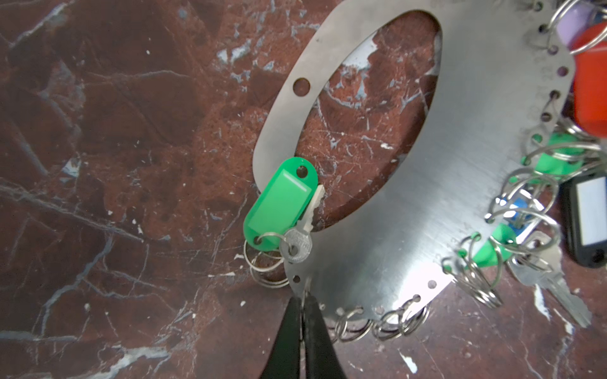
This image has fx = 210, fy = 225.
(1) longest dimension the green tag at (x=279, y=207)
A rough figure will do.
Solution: approx. 0.05 m
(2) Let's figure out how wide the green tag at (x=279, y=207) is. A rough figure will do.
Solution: approx. 0.02 m
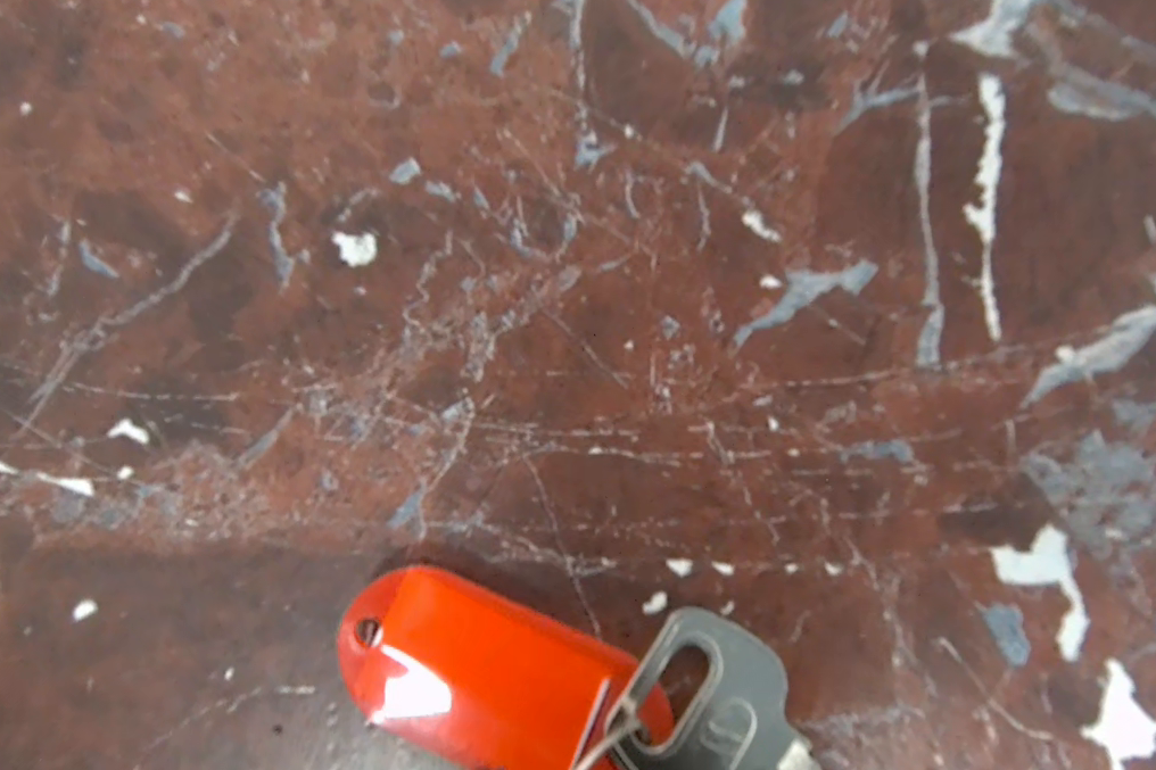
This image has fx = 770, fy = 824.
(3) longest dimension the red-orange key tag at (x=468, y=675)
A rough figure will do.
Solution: approx. 0.04 m
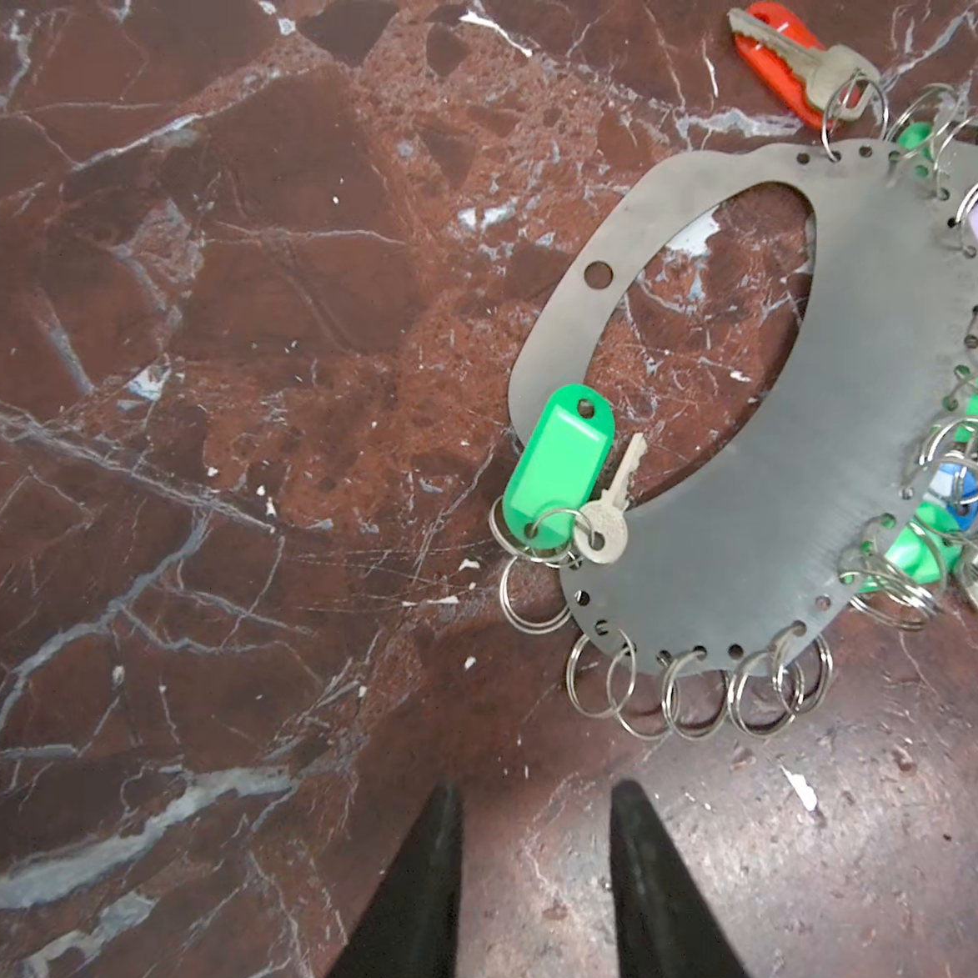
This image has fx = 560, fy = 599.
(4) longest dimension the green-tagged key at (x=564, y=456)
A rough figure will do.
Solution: approx. 0.05 m
